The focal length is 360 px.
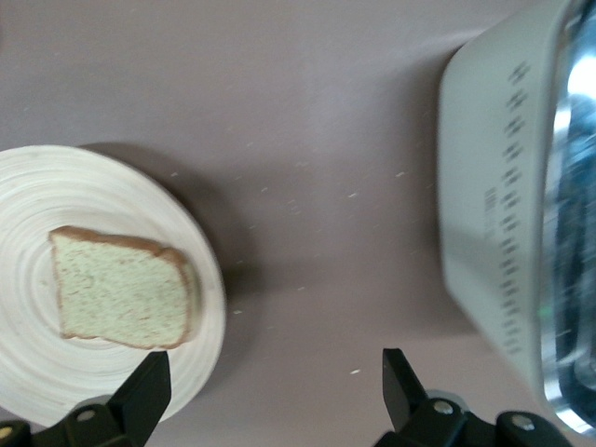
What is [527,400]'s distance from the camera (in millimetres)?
386

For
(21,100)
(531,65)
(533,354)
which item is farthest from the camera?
(21,100)

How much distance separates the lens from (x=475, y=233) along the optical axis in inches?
9.74

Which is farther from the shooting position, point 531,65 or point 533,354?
point 533,354

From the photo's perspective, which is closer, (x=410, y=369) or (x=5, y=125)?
(x=410, y=369)

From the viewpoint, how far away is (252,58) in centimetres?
31.7

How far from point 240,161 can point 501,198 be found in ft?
0.733

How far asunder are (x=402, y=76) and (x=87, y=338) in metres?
0.394

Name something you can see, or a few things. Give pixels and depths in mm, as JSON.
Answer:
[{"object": "bread", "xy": [121, 289], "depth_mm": 340}]

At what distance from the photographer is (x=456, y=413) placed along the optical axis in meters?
0.101

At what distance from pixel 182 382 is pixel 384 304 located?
0.737 ft

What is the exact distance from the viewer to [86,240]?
334 mm

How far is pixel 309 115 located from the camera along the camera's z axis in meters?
0.325

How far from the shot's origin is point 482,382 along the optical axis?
1.256 ft

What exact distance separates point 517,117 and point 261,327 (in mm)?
301

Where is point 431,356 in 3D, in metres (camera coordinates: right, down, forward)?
(0.139, 0.139, 0.379)

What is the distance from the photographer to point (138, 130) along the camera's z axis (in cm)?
34.0

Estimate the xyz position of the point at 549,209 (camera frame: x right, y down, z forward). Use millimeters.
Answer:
(113, -7, 161)
